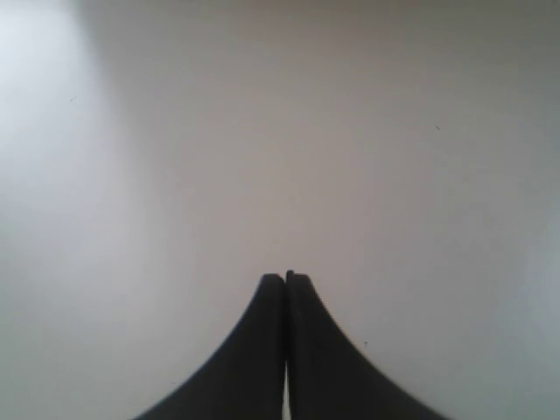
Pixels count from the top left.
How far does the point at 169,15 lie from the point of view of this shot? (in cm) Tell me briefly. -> Roughly 59.8 centimetres from the viewpoint.
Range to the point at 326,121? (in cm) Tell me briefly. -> Somewhere near 40.7 centimetres.
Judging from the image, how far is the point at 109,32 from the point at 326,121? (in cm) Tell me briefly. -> Best guess: 33.3 centimetres.
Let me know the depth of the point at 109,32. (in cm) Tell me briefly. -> I'd estimate 55.9 centimetres.
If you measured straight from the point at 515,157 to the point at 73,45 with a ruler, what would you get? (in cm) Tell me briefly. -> Best guess: 50.5 centimetres.
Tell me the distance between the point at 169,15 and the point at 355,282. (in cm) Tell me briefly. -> That's roughly 48.4 centimetres.
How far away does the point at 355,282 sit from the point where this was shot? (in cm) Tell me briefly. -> The depth is 27.4 centimetres.
